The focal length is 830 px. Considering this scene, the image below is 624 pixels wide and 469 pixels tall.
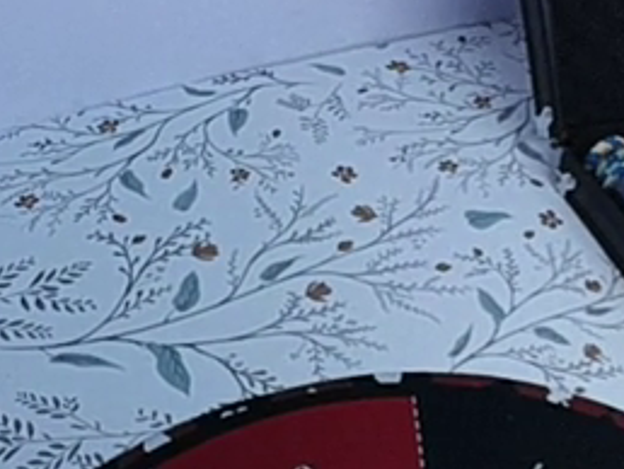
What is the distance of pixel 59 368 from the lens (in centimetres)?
42.5

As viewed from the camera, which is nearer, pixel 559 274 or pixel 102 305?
pixel 102 305

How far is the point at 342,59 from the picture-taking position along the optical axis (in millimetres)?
656

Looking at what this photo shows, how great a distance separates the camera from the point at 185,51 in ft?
1.970

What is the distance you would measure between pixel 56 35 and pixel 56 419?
0.913 ft

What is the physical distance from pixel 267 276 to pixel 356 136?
0.490 feet

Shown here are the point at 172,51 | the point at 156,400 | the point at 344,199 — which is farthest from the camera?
the point at 172,51

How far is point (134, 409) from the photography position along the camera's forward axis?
1.346 ft

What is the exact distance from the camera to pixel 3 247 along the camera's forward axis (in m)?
0.485

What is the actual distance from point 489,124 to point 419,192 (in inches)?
4.05

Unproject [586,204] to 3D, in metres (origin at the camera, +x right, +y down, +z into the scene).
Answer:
(0.182, -0.020, 0.528)

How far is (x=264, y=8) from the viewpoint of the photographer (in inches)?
23.92

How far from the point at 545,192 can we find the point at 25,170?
0.357m

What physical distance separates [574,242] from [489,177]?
0.255 ft

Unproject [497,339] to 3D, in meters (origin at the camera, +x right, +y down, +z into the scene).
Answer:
(0.106, 0.059, 0.460)

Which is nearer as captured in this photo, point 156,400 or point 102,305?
point 156,400

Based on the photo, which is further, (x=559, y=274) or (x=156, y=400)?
(x=559, y=274)

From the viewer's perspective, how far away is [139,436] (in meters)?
0.399

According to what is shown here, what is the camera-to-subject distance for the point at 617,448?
409 millimetres

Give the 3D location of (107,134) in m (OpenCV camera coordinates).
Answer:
(-0.145, -0.072, 0.571)

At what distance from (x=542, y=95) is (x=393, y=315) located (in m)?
0.198

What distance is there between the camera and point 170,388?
0.423 metres

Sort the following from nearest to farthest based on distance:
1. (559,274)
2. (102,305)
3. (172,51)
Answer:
1. (102,305)
2. (559,274)
3. (172,51)
